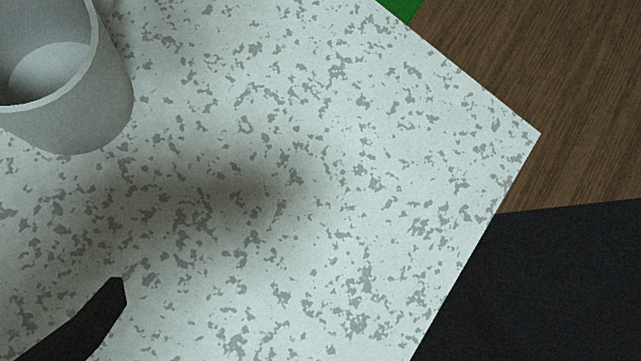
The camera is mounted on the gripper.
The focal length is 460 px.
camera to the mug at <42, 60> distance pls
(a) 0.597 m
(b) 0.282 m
(b)

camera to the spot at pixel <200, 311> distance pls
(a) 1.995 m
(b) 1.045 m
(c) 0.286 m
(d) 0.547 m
(c)

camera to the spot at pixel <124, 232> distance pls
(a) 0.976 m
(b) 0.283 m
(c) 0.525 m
(b)

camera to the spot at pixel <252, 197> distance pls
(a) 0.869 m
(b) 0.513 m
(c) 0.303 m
(c)

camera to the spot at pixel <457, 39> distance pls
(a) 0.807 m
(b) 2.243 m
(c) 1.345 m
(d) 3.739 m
(c)

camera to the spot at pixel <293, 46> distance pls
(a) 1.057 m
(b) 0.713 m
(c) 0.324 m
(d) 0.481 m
(c)

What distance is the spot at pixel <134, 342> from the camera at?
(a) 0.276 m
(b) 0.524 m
(a)

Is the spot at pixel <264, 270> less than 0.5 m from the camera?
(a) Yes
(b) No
(a)

